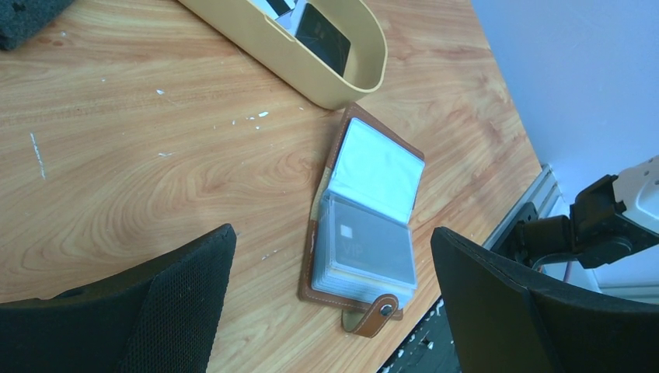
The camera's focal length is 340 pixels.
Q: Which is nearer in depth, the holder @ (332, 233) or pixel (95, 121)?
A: Should be pixel (95, 121).
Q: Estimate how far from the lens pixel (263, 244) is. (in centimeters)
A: Looks like 21.9cm.
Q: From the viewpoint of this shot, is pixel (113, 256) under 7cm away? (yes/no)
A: no
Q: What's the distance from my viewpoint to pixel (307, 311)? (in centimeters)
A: Estimated at 22.7cm.
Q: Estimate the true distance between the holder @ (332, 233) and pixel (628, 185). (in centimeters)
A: Just about 34.0cm.
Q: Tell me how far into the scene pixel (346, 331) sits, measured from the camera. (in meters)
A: Close to 0.237m.
